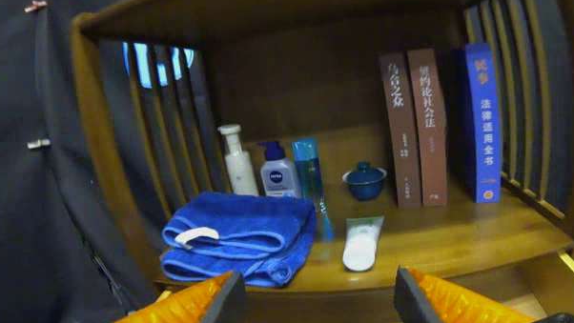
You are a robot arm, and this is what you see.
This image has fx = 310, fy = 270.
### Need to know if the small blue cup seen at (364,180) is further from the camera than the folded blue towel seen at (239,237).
Yes.

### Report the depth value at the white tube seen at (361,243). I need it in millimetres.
364 millimetres.

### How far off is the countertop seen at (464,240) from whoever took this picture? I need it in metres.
0.331 metres.

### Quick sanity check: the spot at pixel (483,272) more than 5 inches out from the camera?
Yes.

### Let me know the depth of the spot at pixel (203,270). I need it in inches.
13.7 inches.

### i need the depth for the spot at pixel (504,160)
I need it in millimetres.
435 millimetres.

